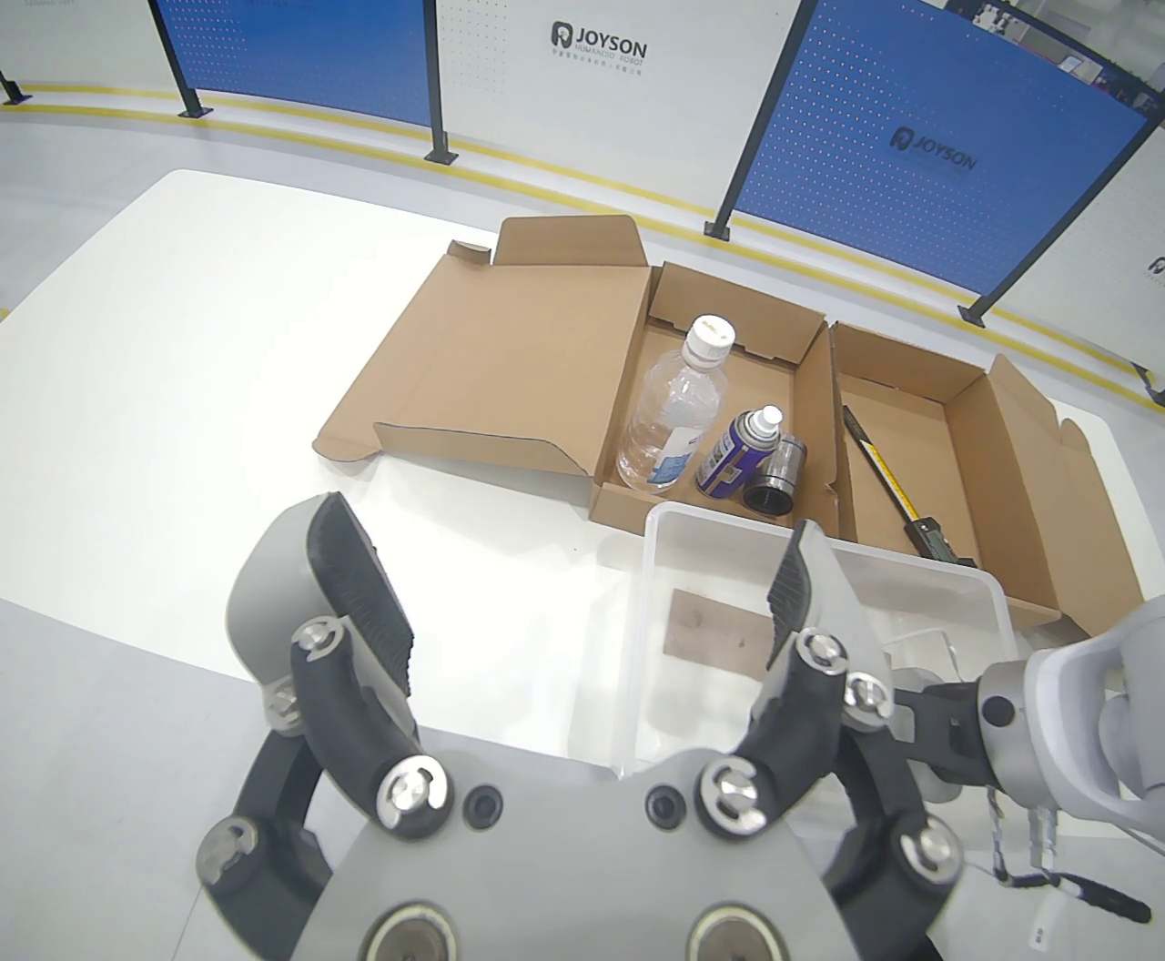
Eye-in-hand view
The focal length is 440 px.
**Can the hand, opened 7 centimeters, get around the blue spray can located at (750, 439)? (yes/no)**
yes

